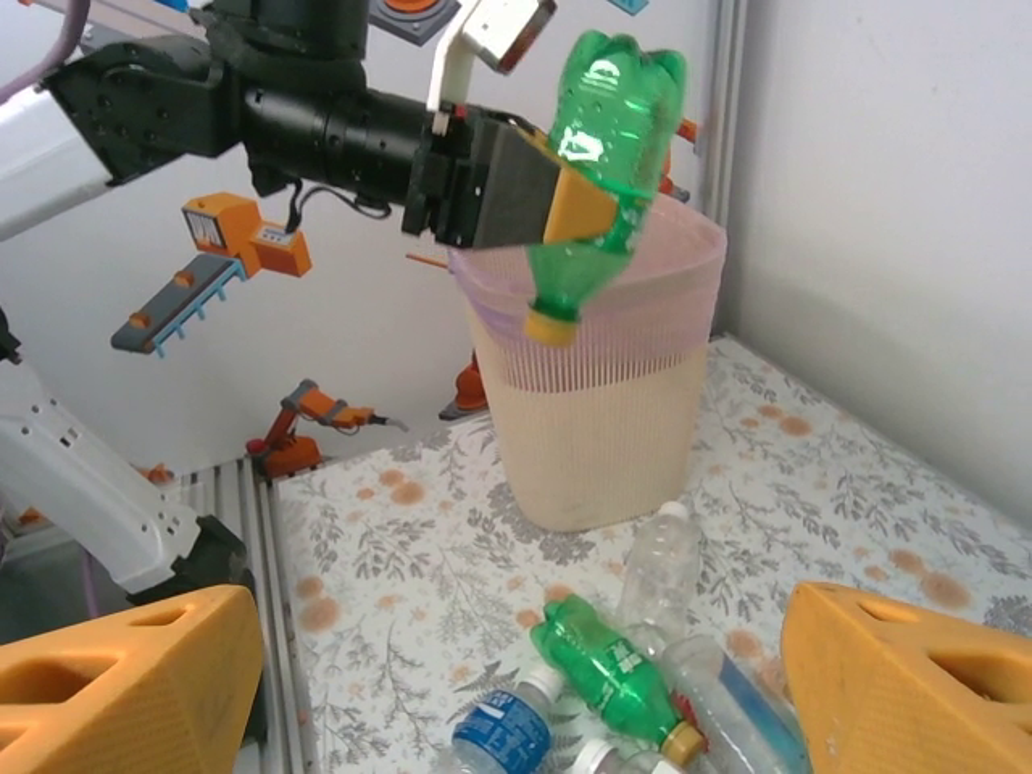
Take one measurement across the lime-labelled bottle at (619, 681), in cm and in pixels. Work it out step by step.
True size ≈ 5.7 cm
Edges: (593, 708), (644, 657)
Apparent size = √((644 - 593)² + (708 - 657)²) = 72 px
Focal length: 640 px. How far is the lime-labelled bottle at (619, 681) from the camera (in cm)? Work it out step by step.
Depth = focal length × true size / apparent size = 640 × 5.7 / 72 = 50.7 cm
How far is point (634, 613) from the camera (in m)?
0.606
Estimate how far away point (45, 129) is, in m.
0.315
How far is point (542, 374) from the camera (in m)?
0.570
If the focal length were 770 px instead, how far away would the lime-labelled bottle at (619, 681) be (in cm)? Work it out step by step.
Depth = focal length × true size / apparent size = 770 × 5.7 / 72 = 61.0 cm
